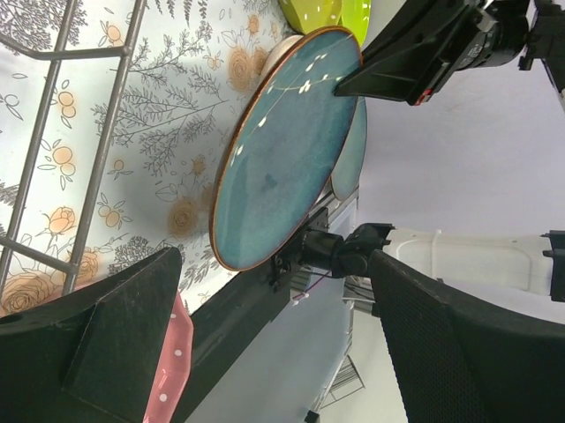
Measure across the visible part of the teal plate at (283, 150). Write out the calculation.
Physical size ≈ 19.4 cm
Edges: (228, 268), (341, 27)
Size in the image = sqrt((341 - 228)^2 + (268 - 27)^2) = 266 px
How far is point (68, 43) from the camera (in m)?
0.22
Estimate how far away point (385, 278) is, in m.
0.13
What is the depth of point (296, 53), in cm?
21.4
